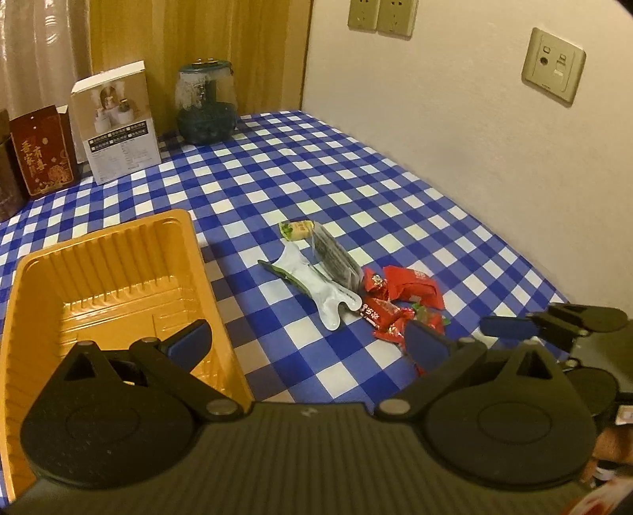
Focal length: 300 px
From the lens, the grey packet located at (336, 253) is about 29 centimetres away.
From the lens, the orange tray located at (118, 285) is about 28 centimetres away.
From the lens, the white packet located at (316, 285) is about 28 centimetres away.
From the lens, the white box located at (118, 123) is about 38 centimetres away.
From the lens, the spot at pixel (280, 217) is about 39 centimetres away.
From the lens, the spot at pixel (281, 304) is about 29 centimetres away.
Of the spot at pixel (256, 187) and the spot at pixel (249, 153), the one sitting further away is the spot at pixel (249, 153).
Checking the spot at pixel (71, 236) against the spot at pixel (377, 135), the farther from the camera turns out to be the spot at pixel (377, 135).
